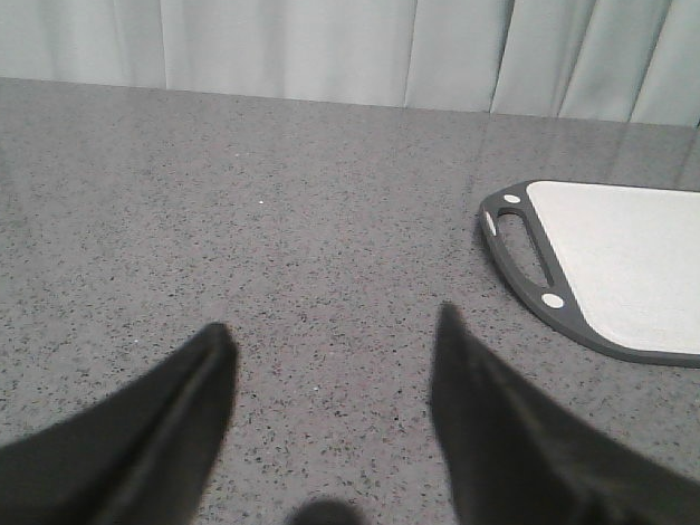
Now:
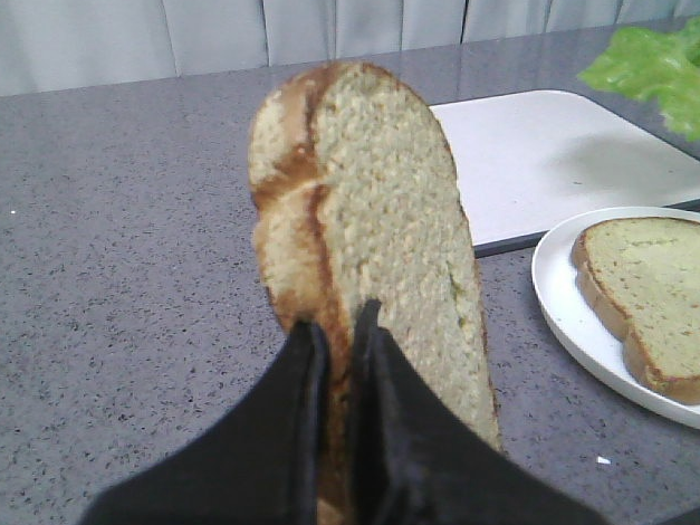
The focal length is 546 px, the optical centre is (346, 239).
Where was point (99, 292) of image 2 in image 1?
[325, 293]
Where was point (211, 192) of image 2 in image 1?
[426, 226]
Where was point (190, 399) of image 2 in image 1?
[396, 417]
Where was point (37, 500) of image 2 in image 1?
[265, 462]
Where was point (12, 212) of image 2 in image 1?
[260, 202]
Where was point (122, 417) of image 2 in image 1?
[337, 413]
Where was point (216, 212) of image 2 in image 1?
[429, 246]
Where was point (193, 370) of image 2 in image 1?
[400, 391]
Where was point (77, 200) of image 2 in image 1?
[312, 205]
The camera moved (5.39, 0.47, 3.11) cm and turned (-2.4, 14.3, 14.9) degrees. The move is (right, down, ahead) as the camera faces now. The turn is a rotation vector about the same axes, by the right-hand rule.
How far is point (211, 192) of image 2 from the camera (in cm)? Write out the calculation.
Match in image 1: (426, 226)
Lens distortion: small
Without the rotation = (426, 226) rotated by (2.4, -14.3, -14.9) degrees = (281, 201)
Parallax in x = 281 − 211 = 70 px
Pixels from centre = 281 − 346 = -65 px
Depth = (focal length × move right − pixels from centre × move ahead) / parallax = (546 × 5.39 − (-65) × 3.11) / 70 = (2942.94 − (-202.15)) / 70 = 3145.09 / 70 = 44.9 cm
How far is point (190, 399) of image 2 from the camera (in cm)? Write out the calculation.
Match in image 1: (396, 417)
Lens distortion: small
Without the rotation = (396, 417) rotated by (2.4, -14.3, -14.9) degrees = (302, 391)
Parallax in x = 302 − 190 = 112 px
Pixels from centre = 302 − 346 = -44 px
Depth = (focal length × move right − pixels from centre × move ahead) / parallax = (546 × 5.39 − (-44) × 3.11) / 112 = (2942.94 − (-136.84)) / 112 = 3079.78 / 112 = 27.5 cm
